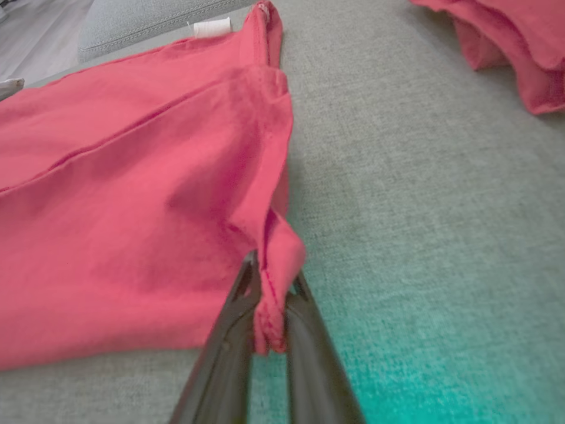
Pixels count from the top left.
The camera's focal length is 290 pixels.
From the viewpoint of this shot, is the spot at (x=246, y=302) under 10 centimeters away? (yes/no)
yes
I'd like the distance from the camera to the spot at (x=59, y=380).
approx. 9.2 centimeters
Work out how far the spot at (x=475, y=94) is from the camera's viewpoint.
approx. 13.9 centimeters
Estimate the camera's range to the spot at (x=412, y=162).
approx. 12.1 centimeters
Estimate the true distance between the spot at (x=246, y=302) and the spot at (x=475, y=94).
approx. 14.0 centimeters
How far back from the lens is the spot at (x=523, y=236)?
approx. 9.9 centimeters
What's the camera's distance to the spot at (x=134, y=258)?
approx. 10.1 centimeters
